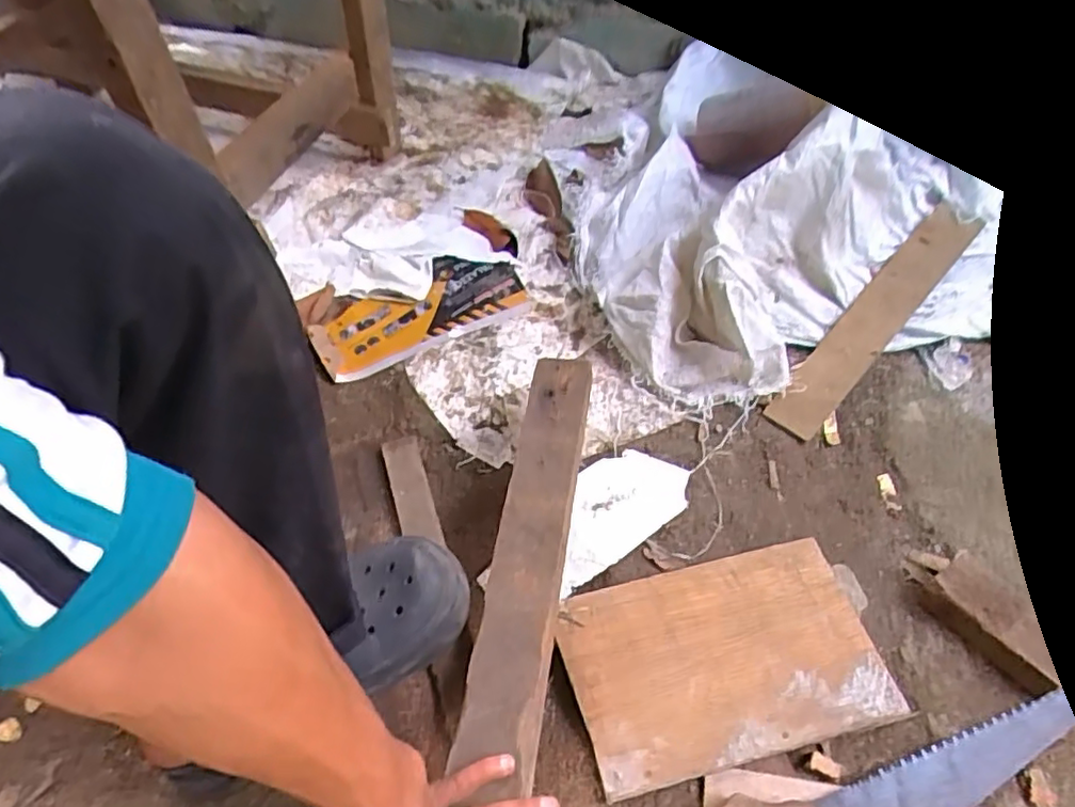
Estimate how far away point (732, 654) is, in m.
0.595
